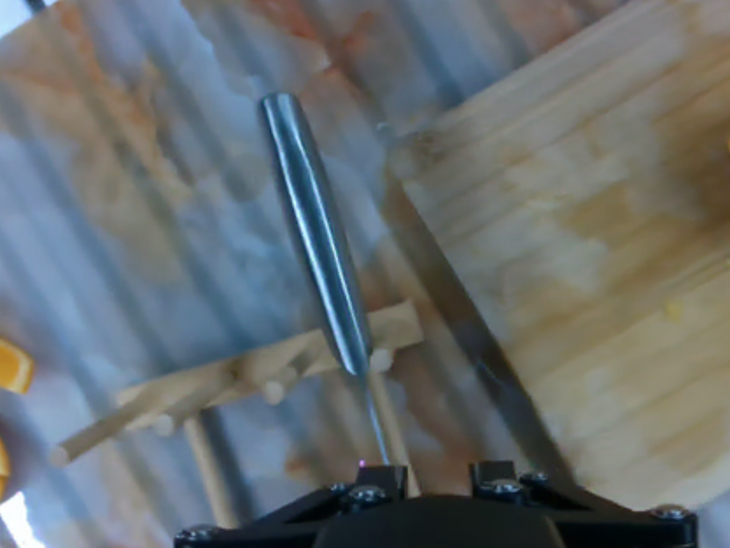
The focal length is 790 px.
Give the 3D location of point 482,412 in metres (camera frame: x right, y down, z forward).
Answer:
(0.061, 0.072, 0.409)

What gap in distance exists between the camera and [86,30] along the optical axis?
1.362ft

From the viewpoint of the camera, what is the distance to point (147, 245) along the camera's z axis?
420 millimetres

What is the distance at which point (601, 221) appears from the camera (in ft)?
1.245

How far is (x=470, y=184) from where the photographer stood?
385mm

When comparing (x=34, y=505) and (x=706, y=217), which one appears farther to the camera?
(x=34, y=505)

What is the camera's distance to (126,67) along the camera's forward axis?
0.415 metres

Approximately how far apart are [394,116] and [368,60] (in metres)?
0.031

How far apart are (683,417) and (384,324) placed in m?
0.156

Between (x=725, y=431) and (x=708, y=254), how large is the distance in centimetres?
8.8

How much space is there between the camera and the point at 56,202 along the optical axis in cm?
42.3

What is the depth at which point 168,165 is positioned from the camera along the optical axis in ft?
1.365

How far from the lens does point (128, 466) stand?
42.9 cm

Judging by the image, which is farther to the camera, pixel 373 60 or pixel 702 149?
pixel 373 60

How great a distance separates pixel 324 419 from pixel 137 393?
0.313 ft

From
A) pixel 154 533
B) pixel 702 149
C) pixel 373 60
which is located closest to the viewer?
pixel 702 149

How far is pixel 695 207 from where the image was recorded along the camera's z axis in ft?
1.228

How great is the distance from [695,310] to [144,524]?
30.4 cm

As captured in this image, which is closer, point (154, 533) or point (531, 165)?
point (531, 165)

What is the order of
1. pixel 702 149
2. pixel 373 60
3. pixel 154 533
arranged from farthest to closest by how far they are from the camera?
pixel 154 533 > pixel 373 60 > pixel 702 149

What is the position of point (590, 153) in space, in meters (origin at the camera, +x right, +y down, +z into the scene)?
(0.110, -0.059, 0.378)

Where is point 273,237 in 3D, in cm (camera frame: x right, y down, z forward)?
(-4.7, -1.9, 41.3)

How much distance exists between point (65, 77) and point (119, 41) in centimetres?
3.3
